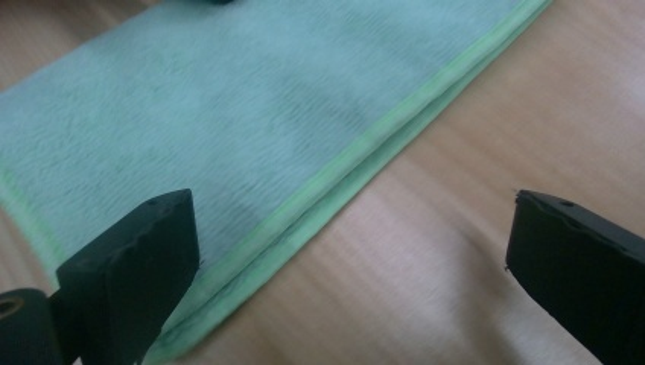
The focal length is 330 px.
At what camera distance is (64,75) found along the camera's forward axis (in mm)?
139

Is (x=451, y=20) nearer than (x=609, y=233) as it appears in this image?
No

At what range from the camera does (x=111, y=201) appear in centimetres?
11.4

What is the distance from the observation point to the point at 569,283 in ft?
0.230

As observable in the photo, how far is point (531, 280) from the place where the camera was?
3.17 inches

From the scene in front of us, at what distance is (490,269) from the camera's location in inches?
4.07

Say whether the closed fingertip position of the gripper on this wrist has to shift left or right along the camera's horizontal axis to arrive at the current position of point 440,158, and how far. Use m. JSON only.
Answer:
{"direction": "right", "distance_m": 0.034}

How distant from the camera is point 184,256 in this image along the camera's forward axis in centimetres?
8.1

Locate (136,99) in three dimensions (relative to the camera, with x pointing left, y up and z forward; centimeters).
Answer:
(7.5, 3.4, 13.2)

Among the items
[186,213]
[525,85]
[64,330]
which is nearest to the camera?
[64,330]

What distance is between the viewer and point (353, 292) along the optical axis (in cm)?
10.3

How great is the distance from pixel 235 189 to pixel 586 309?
3.92 inches

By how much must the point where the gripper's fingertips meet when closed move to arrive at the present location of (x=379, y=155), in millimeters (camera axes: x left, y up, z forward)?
(-12, 18, 8)

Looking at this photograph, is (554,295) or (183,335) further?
(183,335)

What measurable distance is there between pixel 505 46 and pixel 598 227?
0.331 feet

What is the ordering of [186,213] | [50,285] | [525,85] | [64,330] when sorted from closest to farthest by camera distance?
[64,330], [186,213], [50,285], [525,85]

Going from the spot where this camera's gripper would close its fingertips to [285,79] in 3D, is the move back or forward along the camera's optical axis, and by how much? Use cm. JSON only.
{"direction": "forward", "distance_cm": 1.9}

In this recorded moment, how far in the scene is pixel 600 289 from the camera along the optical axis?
0.064m

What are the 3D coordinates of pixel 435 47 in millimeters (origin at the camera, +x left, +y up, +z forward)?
(-46, 55, 132)

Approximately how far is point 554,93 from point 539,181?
41mm

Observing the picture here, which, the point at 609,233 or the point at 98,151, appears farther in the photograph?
the point at 98,151

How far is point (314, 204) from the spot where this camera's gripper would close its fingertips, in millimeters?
12

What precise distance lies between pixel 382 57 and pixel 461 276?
0.286ft

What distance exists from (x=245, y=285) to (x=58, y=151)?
0.295 feet

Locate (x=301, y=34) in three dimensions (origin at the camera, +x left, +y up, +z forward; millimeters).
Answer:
(8, 63, 139)

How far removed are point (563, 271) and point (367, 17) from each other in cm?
11.8

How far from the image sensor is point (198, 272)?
0.104m
